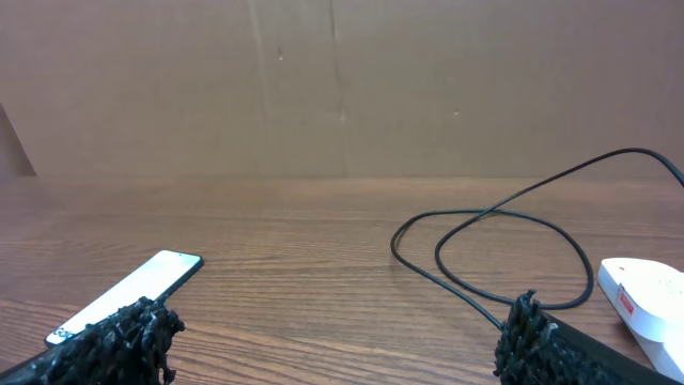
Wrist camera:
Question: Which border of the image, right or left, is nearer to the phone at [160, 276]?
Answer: Left.

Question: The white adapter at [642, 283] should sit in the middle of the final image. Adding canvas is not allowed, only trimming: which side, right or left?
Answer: Left.

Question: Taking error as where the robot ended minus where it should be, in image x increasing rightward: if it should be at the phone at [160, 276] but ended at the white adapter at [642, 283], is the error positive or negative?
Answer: Positive.

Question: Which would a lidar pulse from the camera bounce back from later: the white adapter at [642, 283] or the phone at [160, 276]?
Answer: The phone.

